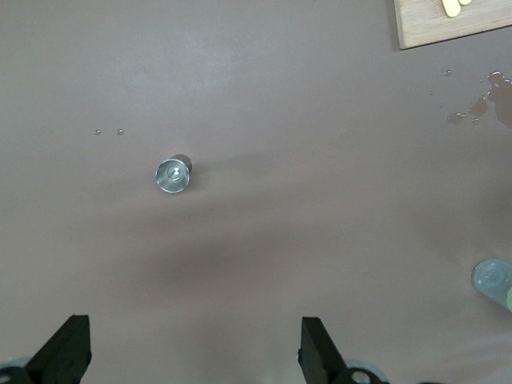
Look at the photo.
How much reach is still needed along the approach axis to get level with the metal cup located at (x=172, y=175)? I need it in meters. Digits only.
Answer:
0.418
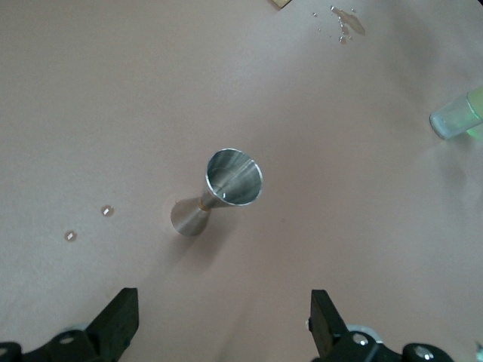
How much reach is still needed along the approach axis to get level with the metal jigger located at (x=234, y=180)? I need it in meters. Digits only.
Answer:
0.094
